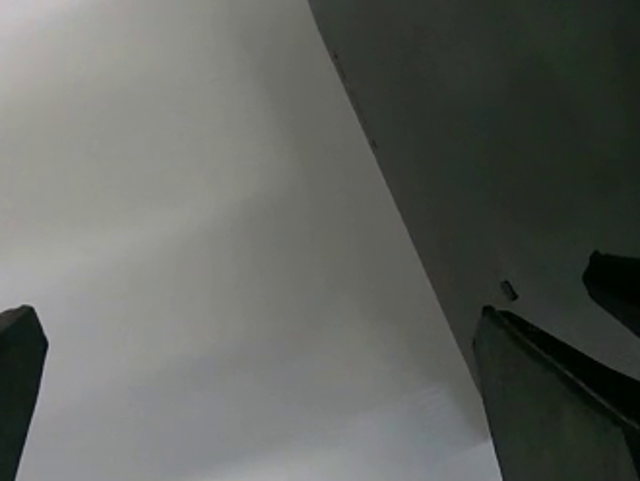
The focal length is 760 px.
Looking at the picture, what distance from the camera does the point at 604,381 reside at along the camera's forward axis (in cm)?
10.5

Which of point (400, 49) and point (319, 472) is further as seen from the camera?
point (319, 472)

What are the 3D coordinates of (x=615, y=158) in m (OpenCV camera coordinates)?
(0.038, -0.010, 0.098)

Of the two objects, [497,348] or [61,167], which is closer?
[497,348]

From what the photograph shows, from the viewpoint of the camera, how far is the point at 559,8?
0.10m

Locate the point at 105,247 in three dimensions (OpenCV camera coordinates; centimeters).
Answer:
(-7.0, 0.2, 24.6)

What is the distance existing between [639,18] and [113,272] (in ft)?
0.65

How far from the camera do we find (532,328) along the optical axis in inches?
5.15

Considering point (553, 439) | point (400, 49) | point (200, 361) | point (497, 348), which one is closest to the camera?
point (553, 439)

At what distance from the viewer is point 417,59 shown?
0.16 meters

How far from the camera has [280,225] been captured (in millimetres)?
253

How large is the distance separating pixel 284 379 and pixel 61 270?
83 mm

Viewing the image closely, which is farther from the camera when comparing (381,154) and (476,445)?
(476,445)

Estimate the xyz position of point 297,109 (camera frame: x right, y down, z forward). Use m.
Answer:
(-0.007, -0.043, 0.247)

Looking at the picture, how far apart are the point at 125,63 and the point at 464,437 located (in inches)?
6.87

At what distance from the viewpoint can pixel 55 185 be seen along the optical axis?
0.788 ft

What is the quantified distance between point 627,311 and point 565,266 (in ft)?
0.07

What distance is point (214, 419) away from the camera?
0.26 meters

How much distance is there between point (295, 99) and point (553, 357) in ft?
0.50

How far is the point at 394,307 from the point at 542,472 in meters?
0.15

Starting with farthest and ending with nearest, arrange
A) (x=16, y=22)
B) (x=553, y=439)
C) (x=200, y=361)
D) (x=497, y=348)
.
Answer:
(x=200, y=361), (x=16, y=22), (x=497, y=348), (x=553, y=439)

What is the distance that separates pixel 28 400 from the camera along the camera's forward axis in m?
0.14

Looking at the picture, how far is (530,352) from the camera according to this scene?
121mm
